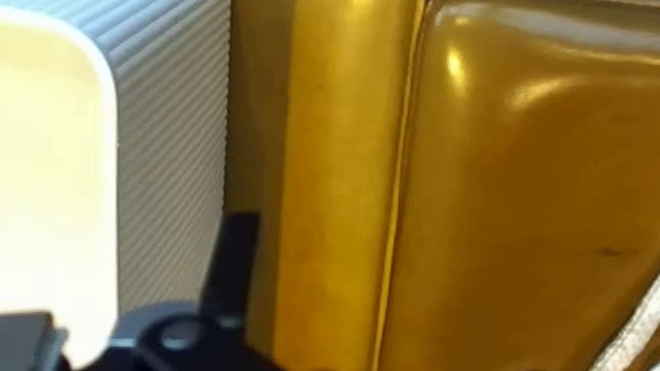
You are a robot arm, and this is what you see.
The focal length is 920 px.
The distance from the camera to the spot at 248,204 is 513mm.
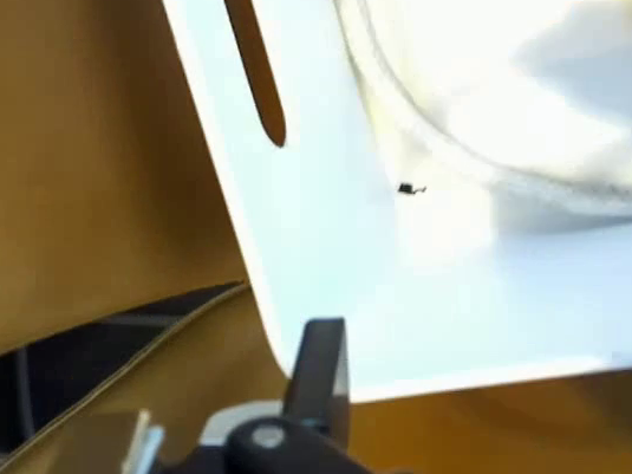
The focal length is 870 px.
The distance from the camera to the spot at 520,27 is 426mm.
